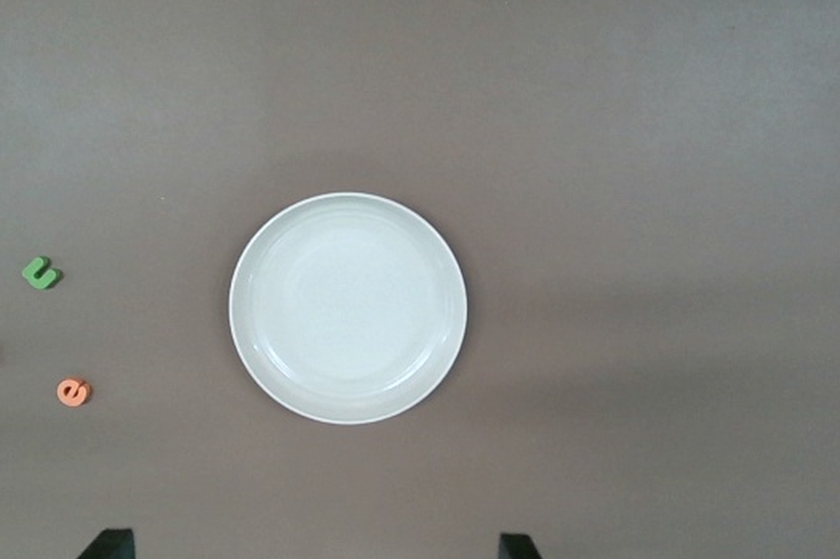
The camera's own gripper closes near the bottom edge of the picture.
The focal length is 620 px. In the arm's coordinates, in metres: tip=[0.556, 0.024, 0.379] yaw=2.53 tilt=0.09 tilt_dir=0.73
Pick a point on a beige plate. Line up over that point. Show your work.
Beige plate: pixel (349, 308)
Spot straight below the gripper: (354, 302)
Error right in the picture ≈ -0.004 m
Error up in the picture ≈ -0.004 m
Picture right, in the arm's axes = (cos(yaw), sin(yaw)) = (cos(2.53), sin(2.53)) = (-0.819, 0.574)
Picture up, in the arm's axes = (-sin(yaw), cos(yaw)) = (-0.574, -0.819)
Move = error right · picture right + error up · picture up = -0.004 · (-0.819, 0.574) + (-0.004) · (-0.574, -0.819) = (0.006, 0.001) m
Goal = tip + move = (0.556, 0.024) + (0.006, 0.001) = (0.562, 0.025) m
Distance to move = √(0.006² + 0.001²) = 0.006 m
Already lined up (within 0.02 m)? 0.006 < 0.02, so yes
